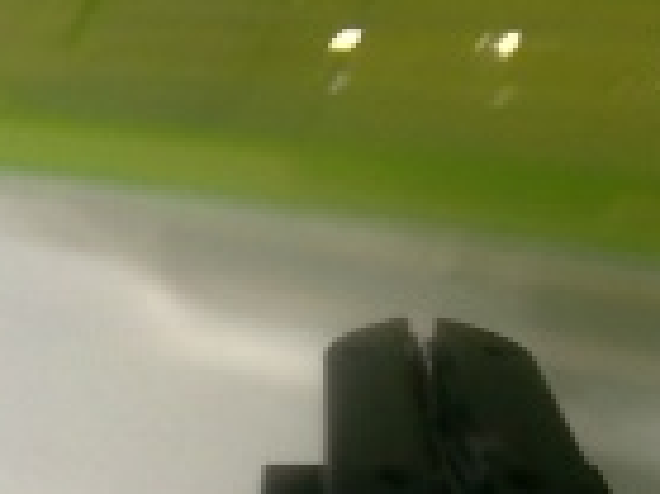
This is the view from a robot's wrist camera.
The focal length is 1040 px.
**I'm wondering how far the surface at (301,448) is from the surface at (462,235). In cm, please. A rough figure will do. Write numbers in words.**
four centimetres

**Please determine how far apart the surface at (420,211) and the surface at (192,486) are. In cm, please. A rough figure will do. Write numbers in words.**
five centimetres

**Note to self: check how much farther the surface at (206,97) is from the camera than the surface at (192,486). In cm, please. A rough figure will do. Write numbers in words.**
four centimetres

**Quick one: depth of the surface at (462,235) (cm)? A rough figure will do. Write numbers in words.**
fourteen centimetres

**Need depth of the surface at (301,448) from the camera. In cm, please. A rough figure will do. Write numbers in words.**
thirteen centimetres

**Quick one: depth of the surface at (420,211) (cm)? A rough figure will do. Write numbers in words.**
fifteen centimetres

**Camera-to-surface at (135,149) range (cm)? A rough figure will do. Write numbers in words.**
seventeen centimetres

**What's the camera's distance to the surface at (524,287) (cm)? A rough figure will do. Write numbers in words.**
thirteen centimetres

